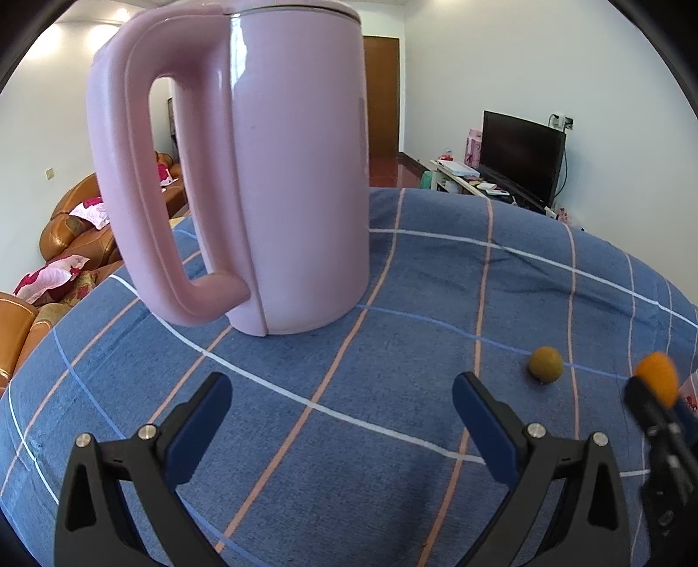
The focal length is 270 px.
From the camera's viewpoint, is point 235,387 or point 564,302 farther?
point 564,302

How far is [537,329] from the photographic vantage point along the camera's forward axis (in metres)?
0.172

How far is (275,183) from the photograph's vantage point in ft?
0.397

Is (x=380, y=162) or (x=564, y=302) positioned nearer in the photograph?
(x=564, y=302)

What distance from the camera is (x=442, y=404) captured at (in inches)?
5.45

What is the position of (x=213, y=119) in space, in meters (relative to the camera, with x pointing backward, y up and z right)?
(-0.092, 0.082, -0.059)

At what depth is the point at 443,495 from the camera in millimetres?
99

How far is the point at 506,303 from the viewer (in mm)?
190

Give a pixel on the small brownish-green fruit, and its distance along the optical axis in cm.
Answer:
(545, 364), 13.5 cm

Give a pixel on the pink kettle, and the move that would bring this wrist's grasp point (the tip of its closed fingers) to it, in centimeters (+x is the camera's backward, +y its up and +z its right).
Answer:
(244, 175), offset (1.7, 9.5, -4.6)

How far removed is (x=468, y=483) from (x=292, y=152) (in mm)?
189

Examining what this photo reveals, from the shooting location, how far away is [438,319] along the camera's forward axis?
190 mm

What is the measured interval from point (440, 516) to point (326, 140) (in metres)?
0.197

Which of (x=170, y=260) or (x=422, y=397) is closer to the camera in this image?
(x=170, y=260)

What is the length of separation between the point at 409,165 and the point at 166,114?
3.673 metres

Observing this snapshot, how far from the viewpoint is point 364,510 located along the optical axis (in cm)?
9.6

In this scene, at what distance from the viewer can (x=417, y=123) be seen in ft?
9.402

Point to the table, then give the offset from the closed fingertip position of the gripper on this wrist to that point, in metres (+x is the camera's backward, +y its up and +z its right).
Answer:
(393, 436), offset (0.004, -0.038, 0.028)

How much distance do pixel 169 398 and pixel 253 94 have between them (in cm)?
18.1

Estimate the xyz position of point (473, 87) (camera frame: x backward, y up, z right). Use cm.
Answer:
(-152.4, 180.4, 113.1)
